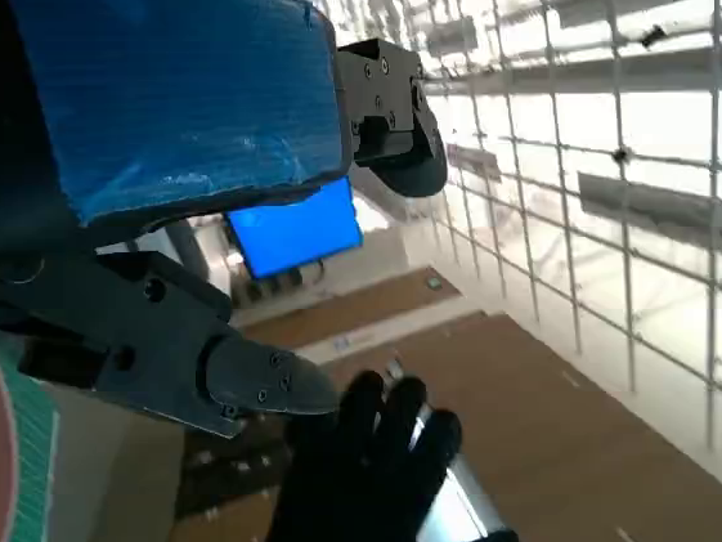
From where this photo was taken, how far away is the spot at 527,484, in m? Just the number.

2.21

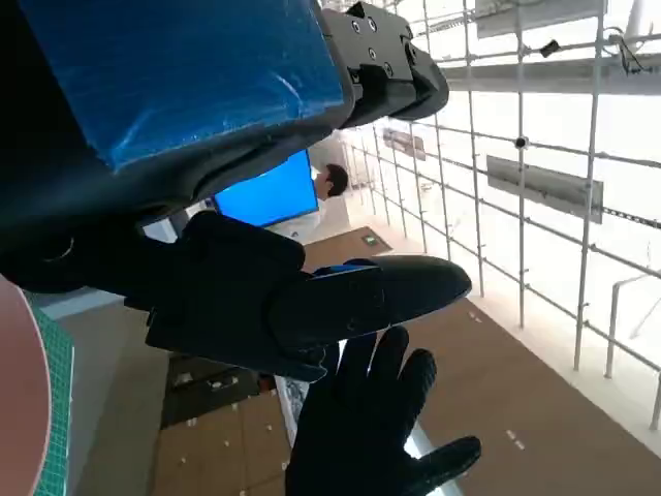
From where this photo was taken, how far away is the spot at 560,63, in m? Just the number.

2.43

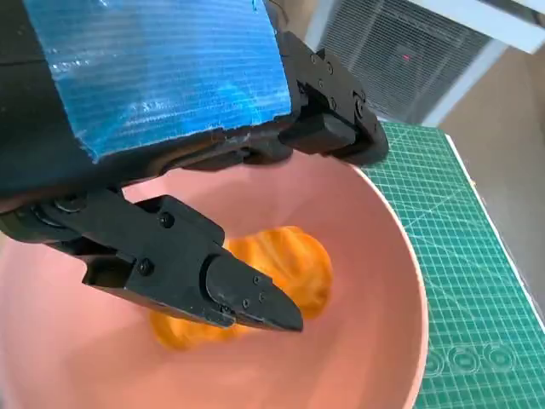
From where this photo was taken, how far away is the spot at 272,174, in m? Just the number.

0.23

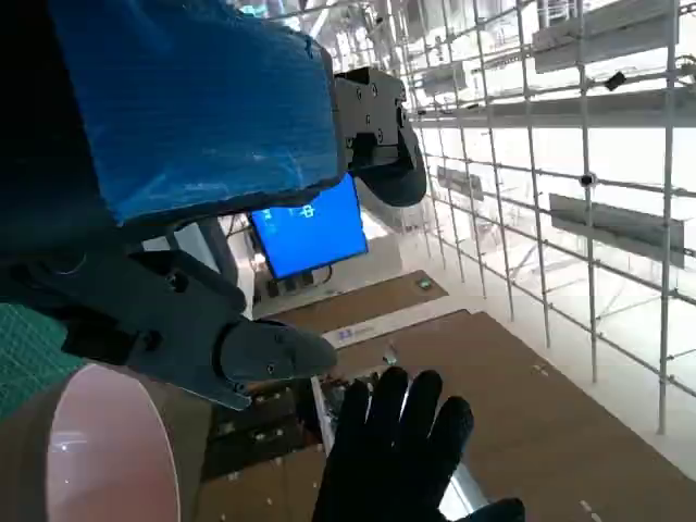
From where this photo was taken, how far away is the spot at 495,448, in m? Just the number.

2.23

